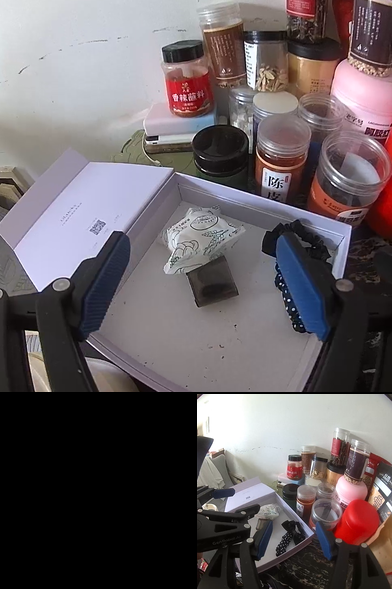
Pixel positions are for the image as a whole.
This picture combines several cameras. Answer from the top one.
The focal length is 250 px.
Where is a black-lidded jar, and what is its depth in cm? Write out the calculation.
Position in the image: (219, 155)
Edges: (193, 156), (247, 158)
Size in the image = √((247 - 193)² + (158 - 156)²) = 54 px
Real size ≈ 7.4 cm
Distance = focal length · real size / size in the image = 250 · 7.4 / 54 = 34.3 cm
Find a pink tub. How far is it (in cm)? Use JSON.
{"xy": [367, 102], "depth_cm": 26.5}
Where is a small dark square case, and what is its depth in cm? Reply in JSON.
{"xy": [213, 281], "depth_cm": 26.1}
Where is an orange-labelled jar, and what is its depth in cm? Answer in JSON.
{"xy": [283, 163], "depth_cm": 28.6}
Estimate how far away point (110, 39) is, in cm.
40.0
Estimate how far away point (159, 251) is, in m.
0.33
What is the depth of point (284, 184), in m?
0.31
